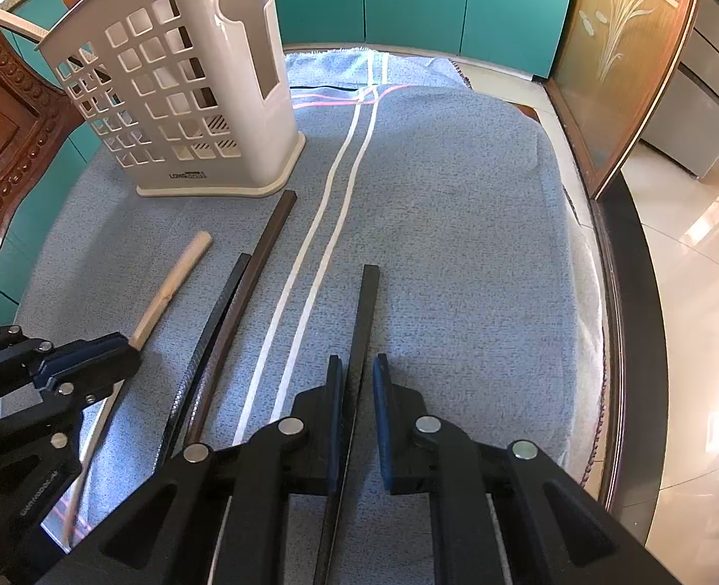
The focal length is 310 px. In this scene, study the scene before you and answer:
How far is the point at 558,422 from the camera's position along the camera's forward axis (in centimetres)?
11.2

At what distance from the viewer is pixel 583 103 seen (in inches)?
30.69

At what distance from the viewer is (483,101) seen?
192 millimetres

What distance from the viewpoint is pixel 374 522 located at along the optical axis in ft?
0.34

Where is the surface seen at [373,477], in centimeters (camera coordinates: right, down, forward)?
(0.6, 7.5, 11.2)

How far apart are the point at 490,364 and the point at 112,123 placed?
257 millimetres

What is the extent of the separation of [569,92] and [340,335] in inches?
54.89

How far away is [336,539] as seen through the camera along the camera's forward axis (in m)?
0.10

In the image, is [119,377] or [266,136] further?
[266,136]

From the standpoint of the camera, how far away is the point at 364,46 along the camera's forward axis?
1.15m

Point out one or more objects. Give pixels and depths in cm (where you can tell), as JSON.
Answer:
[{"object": "blue cloth", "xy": [457, 220], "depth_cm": 16.3}, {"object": "white slotted utensil holder", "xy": [186, 92], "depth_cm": 11.6}, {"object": "tiled floor", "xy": [696, 311]}, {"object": "black chopstick", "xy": [367, 307], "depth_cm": 14.2}]

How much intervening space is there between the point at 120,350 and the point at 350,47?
158.9cm

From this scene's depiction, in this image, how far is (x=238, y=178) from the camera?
17.6cm

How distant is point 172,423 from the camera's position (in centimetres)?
12.4

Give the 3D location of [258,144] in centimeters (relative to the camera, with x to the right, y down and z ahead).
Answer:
(-5.6, -8.3, 15.6)

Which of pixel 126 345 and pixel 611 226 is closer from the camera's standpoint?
pixel 126 345

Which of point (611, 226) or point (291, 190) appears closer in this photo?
point (291, 190)

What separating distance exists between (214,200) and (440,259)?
0.15 m
